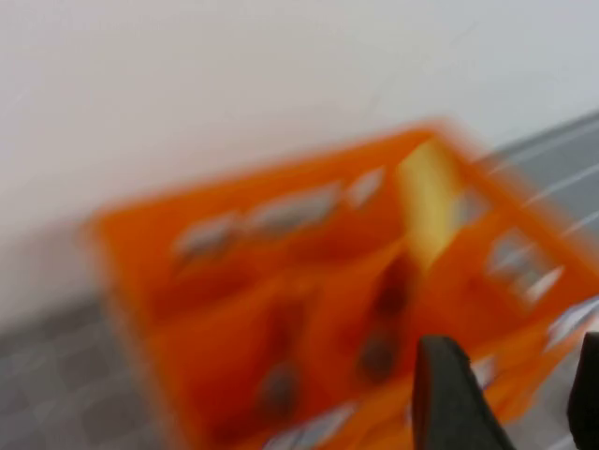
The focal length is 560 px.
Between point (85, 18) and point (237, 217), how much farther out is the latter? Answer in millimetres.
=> 78 mm
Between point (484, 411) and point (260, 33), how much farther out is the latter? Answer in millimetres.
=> 271 mm
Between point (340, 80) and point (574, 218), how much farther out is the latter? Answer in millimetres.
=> 72 mm
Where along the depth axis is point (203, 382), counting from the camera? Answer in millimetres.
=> 358 mm
